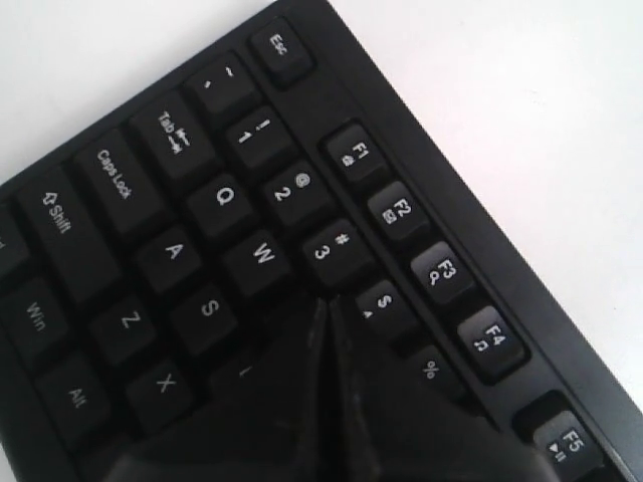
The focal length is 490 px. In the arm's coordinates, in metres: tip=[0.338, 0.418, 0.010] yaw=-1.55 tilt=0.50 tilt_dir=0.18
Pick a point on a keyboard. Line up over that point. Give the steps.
Keyboard: pixel (268, 181)
Where the gripper would land: (328, 356)
Gap right in the image: about -0.017 m
Gap up in the image: about 0.045 m
Image right, in the arm's axes = (cos(yaw), sin(yaw)) = (cos(-1.55), sin(-1.55)) = (0.021, -1.000)
Image up, in the arm's axes = (-sin(yaw), cos(yaw)) = (1.000, 0.021)
Move = gap right * image right + gap up * image up = -0.017 * (0.021, -1.000) + 0.045 * (1.000, 0.021) = (0.045, 0.018) m
Goal = tip + move = (0.338, 0.418) + (0.045, 0.018) = (0.383, 0.436) m
Length of the move = sqrt(0.045^2 + 0.018^2) = 0.048 m
Lined up before moving (within 0.02 m)? 0.048 >= 0.02, so no
